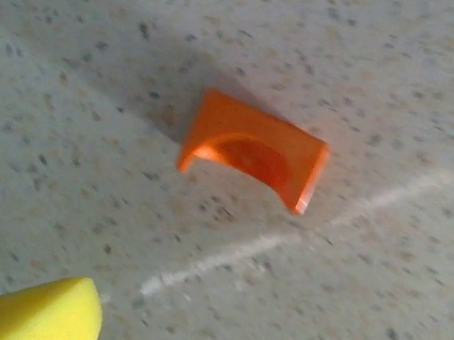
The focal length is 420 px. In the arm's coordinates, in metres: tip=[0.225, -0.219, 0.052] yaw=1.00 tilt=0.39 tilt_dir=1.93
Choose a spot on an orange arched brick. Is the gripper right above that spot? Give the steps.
Orange arched brick: pixel (252, 155)
Where the gripper would land: (257, 236)
Error right in the image: about -0.002 m
Error up in the image: about 0.027 m
Image right, in the arm's axes = (cos(yaw), sin(yaw)) = (cos(1.00), sin(1.00)) = (0.540, 0.841)
Image up, in the arm's axes = (-sin(yaw), cos(yaw)) = (-0.841, 0.540)
Move = error right * image right + error up * image up = -0.002 * (0.540, 0.841) + 0.027 * (-0.841, 0.540) = (-0.024, 0.013) m
Goal = tip + move = (0.225, -0.219) + (-0.024, 0.013) = (0.201, -0.206) m
Length of the move = sqrt((-0.024)^2 + 0.013^2) = 0.027 m
Lined up (within 0.02 m)? 0.027 >= 0.02, so no
